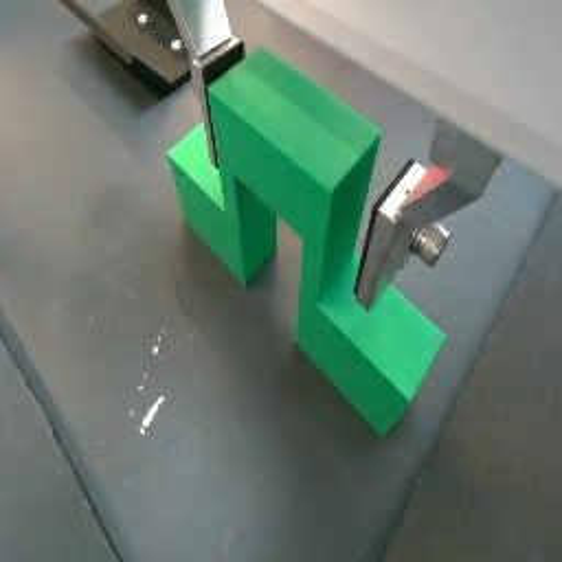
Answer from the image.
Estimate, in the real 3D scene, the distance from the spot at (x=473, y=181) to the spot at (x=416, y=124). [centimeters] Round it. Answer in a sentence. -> The distance of the spot at (x=473, y=181) from the spot at (x=416, y=124) is about 21 cm.
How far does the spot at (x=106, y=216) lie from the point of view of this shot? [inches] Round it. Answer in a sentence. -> The camera is separated from the spot at (x=106, y=216) by 9 in.
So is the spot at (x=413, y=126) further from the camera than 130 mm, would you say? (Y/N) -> Y
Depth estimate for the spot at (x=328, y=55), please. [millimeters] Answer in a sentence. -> The spot at (x=328, y=55) appears at a camera distance of 312 mm.
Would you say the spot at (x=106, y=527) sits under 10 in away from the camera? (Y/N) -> Y
